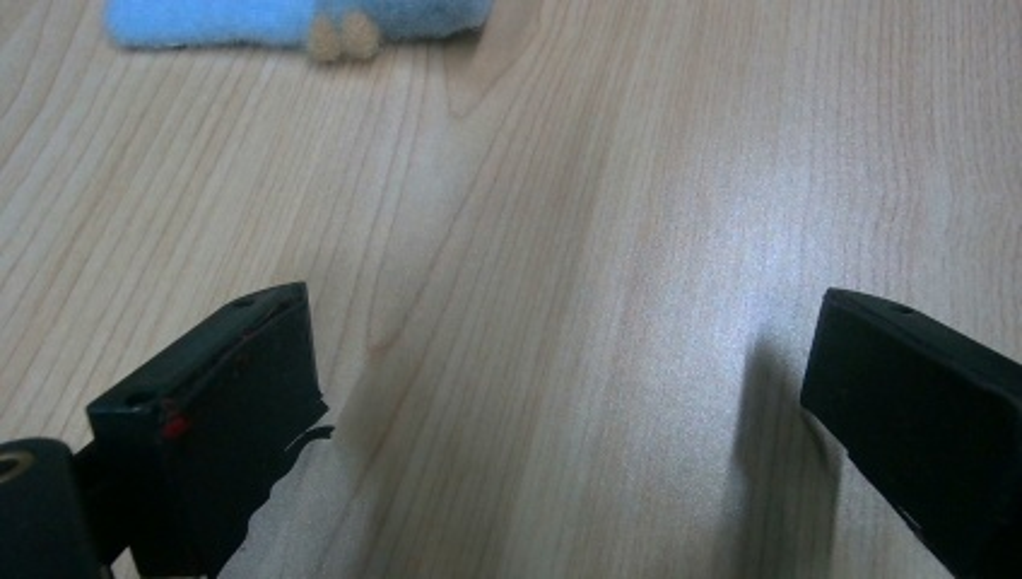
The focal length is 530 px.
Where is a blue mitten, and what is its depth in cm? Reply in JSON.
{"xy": [343, 30], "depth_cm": 13.3}
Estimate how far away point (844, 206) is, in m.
0.11
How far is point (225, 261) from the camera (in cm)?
11.8
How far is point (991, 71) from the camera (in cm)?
12.3
